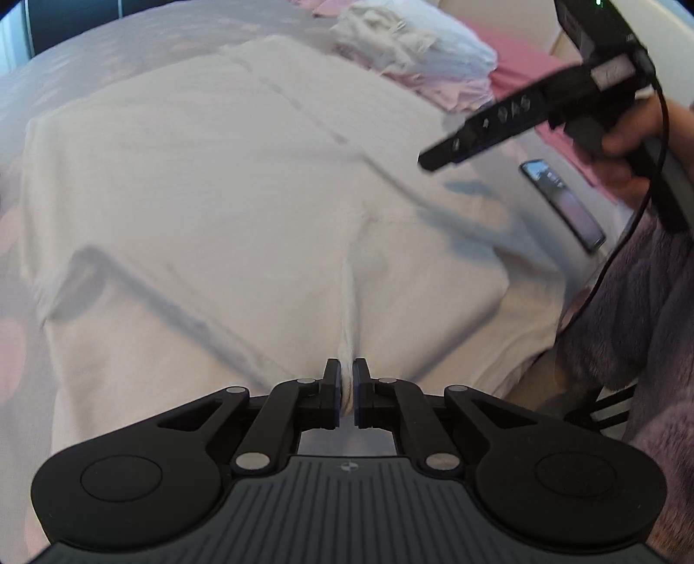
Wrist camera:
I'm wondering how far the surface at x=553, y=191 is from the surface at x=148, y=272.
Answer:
Close to 47.0 centimetres.
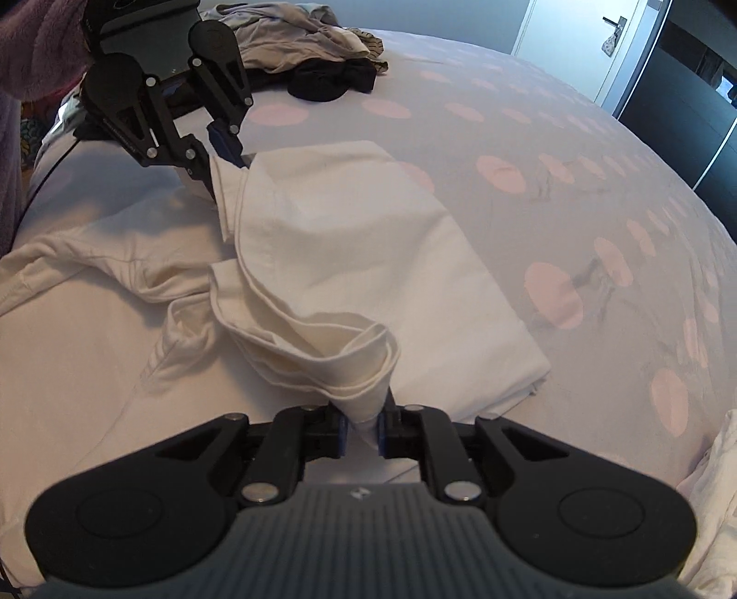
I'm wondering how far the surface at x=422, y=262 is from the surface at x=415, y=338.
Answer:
Close to 6.3 centimetres.
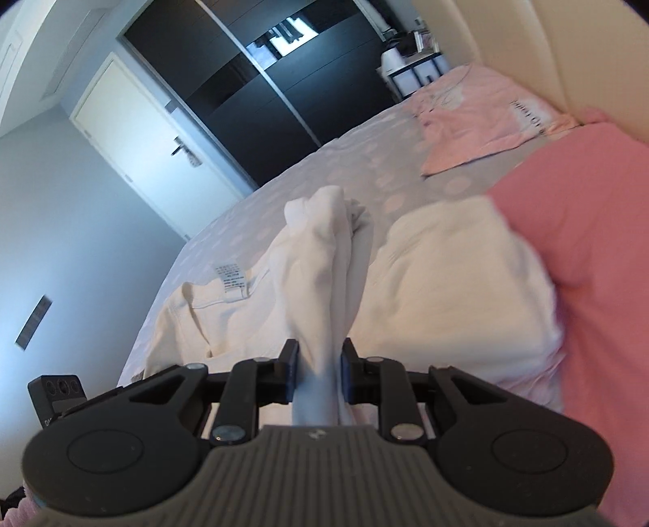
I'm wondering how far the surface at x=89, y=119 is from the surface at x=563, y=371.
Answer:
Close to 344.8 centimetres.
